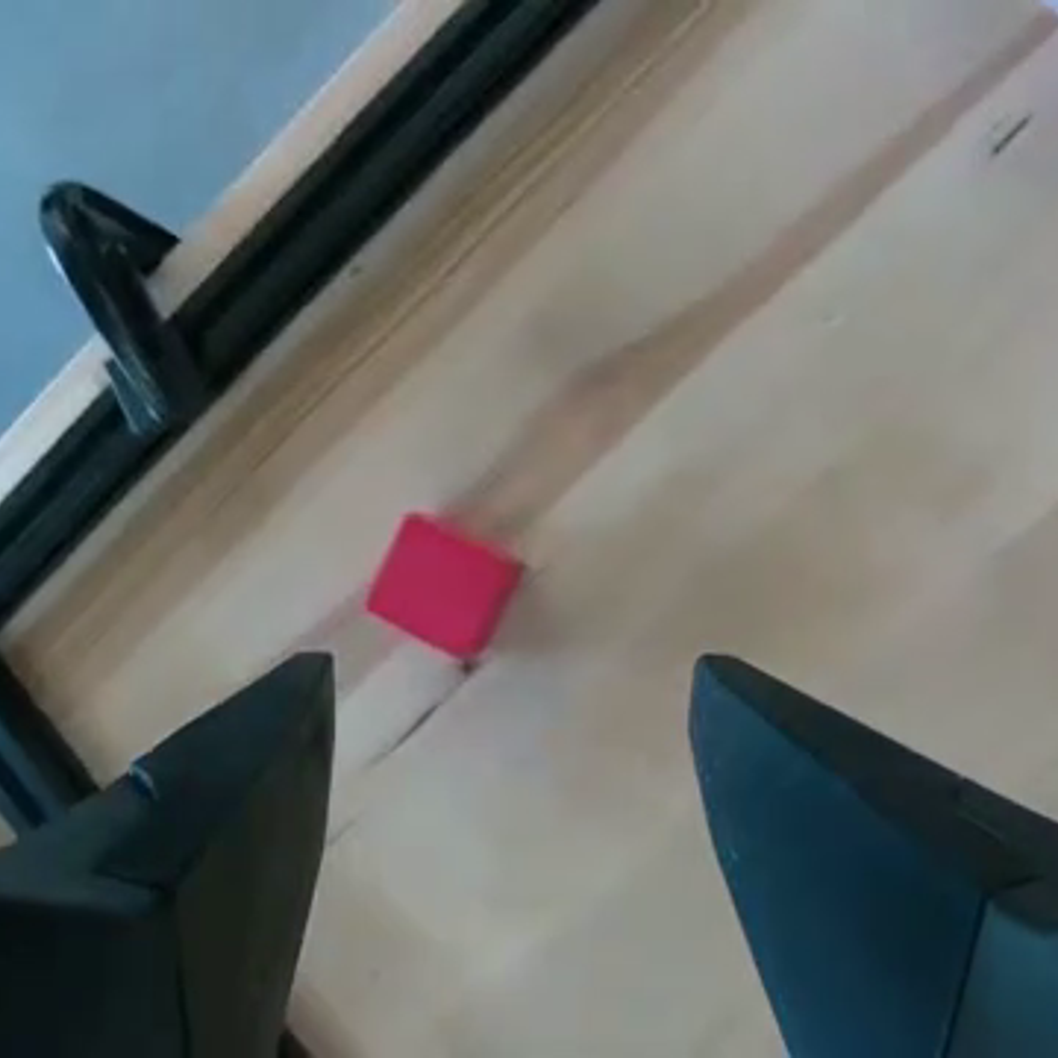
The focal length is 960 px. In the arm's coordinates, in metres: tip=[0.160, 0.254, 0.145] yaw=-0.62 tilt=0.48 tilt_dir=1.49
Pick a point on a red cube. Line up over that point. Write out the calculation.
Red cube: pixel (442, 583)
Spot straight below the gripper: (629, 638)
Offset right in the image ≈ -0.046 m
Offset up in the image ≈ 0.015 m
Image right, in the arm's axes = (cos(yaw), sin(yaw)) = (cos(-0.62), sin(-0.62)) = (0.814, -0.581)
Image up, in the arm's axes = (-sin(yaw), cos(yaw)) = (0.581, 0.814)
Move = offset right * image right + offset up * image up = -0.046 * (0.814, -0.581) + 0.015 * (0.581, 0.814) = (-0.029, 0.039) m
New position = tip + move = (0.160, 0.254) + (-0.029, 0.039) = (0.131, 0.293) m
Distance to move = sqrt((-0.029)^2 + 0.039^2) = 0.049 m
Lined up already (within 0.02 m)? 0.049 >= 0.02, so no
